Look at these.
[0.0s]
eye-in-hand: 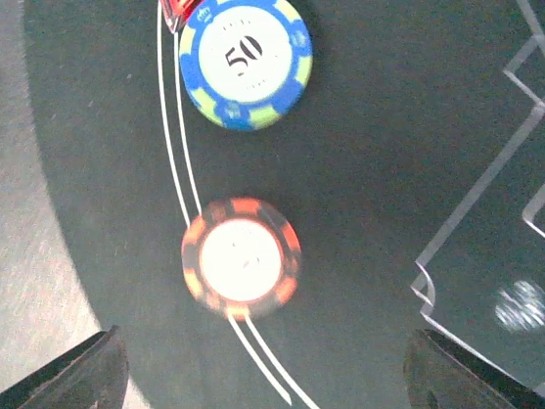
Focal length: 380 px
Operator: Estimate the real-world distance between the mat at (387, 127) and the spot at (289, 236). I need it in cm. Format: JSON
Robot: {"value_cm": 5.1}
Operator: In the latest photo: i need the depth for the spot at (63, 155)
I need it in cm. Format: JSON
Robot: {"value_cm": 13.0}
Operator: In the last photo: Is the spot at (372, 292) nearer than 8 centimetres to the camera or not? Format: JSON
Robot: {"value": false}
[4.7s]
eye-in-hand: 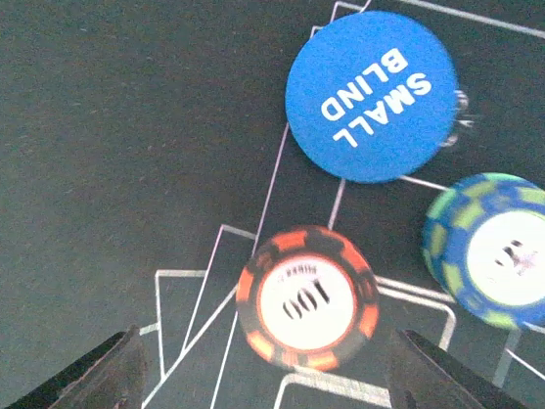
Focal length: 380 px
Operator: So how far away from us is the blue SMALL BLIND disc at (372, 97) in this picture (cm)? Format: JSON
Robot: {"value_cm": 11.2}
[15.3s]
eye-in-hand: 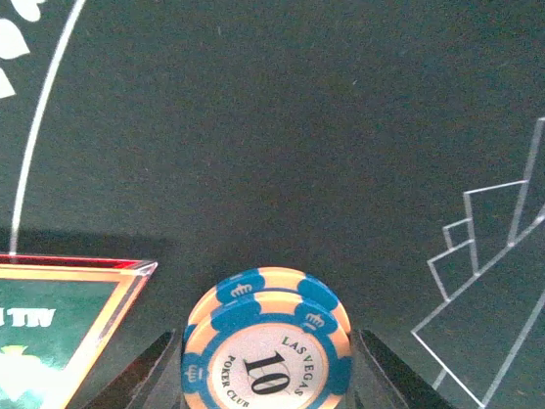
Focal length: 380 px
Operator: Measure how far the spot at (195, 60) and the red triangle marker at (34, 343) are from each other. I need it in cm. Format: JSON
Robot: {"value_cm": 8.2}
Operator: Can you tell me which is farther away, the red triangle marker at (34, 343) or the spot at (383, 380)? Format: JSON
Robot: {"value": "red triangle marker at (34, 343)"}
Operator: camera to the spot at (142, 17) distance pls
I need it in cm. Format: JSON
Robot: {"value_cm": 9.3}
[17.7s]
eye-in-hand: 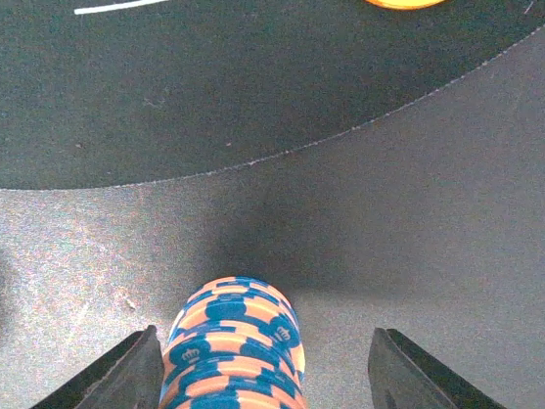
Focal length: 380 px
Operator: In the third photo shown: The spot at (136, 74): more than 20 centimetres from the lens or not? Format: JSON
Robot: {"value": false}
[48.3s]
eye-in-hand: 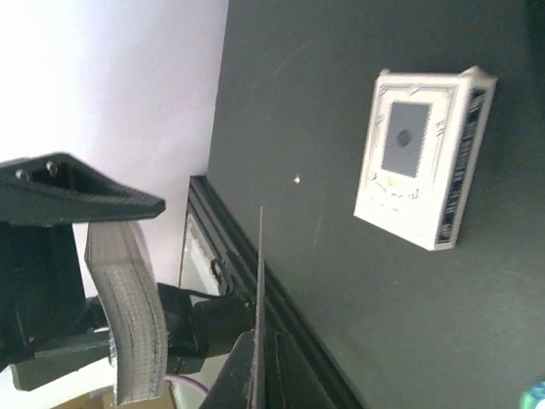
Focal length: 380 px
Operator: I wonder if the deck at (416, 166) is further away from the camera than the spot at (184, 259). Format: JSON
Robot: {"value": false}
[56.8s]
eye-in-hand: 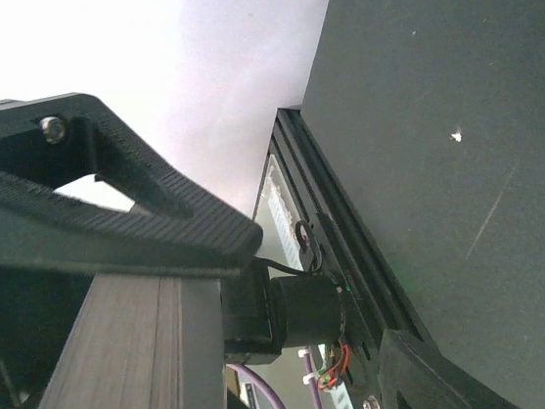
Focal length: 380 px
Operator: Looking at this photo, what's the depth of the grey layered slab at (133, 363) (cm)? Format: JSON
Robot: {"value_cm": 5.6}
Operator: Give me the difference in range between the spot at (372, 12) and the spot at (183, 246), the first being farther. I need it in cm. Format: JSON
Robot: {"value_cm": 25.6}
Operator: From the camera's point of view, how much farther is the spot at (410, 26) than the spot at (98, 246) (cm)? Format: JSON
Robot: {"value_cm": 20.9}
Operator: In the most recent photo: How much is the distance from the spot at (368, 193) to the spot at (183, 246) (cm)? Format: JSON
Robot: {"value_cm": 27.5}
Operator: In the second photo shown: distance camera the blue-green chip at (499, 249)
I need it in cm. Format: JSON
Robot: {"value_cm": 10.9}
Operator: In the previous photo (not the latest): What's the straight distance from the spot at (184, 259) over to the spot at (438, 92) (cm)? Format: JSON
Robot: {"value_cm": 60.9}
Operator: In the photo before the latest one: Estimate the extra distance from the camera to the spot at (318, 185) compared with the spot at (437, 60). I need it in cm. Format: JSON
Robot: {"value_cm": 10.9}
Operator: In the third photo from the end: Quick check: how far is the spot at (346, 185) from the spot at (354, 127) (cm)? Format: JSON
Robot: {"value_cm": 1.7}
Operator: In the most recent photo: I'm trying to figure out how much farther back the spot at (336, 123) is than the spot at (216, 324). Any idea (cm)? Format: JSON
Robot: {"value_cm": 31.8}
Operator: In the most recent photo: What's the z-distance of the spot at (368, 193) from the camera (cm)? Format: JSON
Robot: {"value_cm": 32.8}
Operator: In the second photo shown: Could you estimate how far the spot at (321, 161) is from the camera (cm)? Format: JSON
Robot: {"value_cm": 11.4}
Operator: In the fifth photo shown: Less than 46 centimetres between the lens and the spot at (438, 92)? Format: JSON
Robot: {"value": true}
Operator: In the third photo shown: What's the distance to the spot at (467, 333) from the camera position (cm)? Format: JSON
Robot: {"value_cm": 11.3}
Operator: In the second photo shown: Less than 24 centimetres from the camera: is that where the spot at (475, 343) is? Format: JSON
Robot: {"value": true}
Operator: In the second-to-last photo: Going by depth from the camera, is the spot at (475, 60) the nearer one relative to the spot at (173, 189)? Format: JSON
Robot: {"value": true}
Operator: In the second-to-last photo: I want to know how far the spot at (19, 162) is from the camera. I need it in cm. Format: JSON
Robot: {"value_cm": 18.0}
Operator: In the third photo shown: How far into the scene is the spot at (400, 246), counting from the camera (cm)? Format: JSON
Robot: {"value_cm": 10.8}
